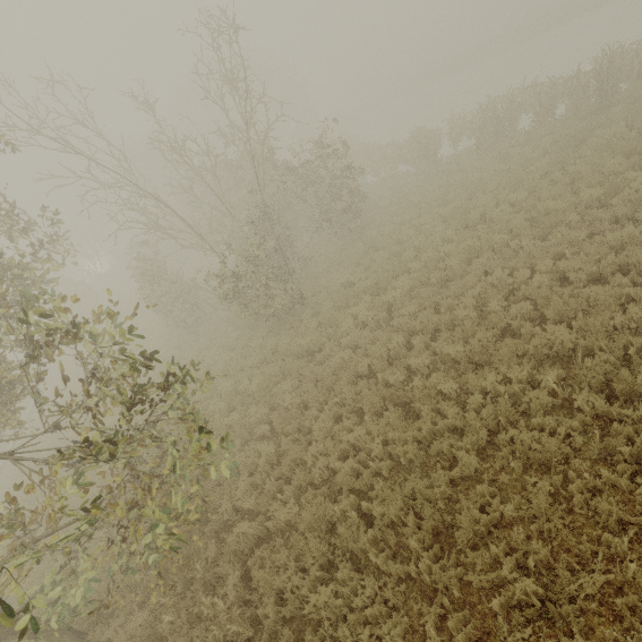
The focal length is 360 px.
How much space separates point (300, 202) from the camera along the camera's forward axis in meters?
15.8

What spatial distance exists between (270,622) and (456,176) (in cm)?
1688

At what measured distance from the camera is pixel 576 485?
18.4 feet

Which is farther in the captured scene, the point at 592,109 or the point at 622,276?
the point at 592,109

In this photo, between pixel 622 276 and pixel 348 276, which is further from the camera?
pixel 348 276

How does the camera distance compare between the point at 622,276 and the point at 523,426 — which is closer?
the point at 523,426

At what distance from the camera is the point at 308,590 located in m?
6.40

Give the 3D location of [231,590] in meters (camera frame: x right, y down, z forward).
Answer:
(-1.67, 5.01, 6.89)

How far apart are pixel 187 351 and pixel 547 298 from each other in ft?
46.9

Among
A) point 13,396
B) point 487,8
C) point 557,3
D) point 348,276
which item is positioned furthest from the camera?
point 487,8

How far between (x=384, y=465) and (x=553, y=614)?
10.7 feet

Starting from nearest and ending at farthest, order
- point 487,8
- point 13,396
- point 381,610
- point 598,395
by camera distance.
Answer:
point 381,610
point 598,395
point 13,396
point 487,8

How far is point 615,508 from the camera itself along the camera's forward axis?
16.7ft

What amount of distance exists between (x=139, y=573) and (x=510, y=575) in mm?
7371

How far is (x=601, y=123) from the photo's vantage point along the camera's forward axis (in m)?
13.8

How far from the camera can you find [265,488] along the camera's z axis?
8.55 metres

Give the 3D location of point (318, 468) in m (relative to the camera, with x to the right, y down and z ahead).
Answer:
(-0.06, 3.40, 8.51)

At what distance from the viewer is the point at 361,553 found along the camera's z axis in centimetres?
649

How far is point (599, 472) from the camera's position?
227 inches

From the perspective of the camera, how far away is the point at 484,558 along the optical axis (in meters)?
5.60

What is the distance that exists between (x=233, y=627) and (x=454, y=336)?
7.41 metres
